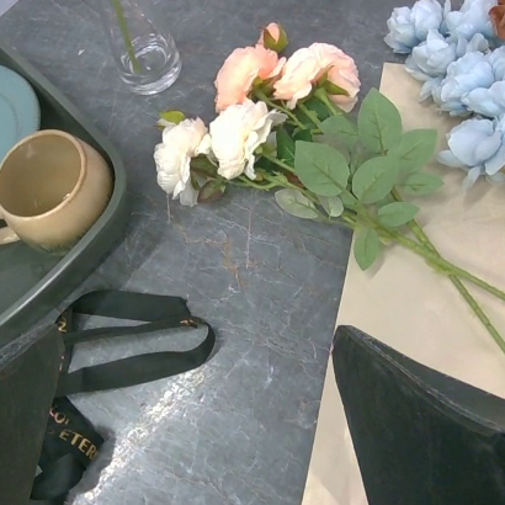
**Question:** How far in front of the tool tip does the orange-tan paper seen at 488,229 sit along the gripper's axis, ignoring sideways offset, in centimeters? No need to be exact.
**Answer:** ~19 cm

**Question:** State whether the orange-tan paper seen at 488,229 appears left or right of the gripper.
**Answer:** right

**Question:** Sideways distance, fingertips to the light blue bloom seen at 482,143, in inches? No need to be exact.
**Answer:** 8 in right

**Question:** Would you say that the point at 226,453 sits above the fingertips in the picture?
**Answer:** no

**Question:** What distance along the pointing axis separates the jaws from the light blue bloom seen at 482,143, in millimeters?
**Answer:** ~222 mm

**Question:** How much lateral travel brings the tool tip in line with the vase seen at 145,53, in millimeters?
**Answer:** 54 mm left

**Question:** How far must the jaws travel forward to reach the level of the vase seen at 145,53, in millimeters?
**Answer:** ~414 mm

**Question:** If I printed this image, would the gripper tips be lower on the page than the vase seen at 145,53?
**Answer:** yes

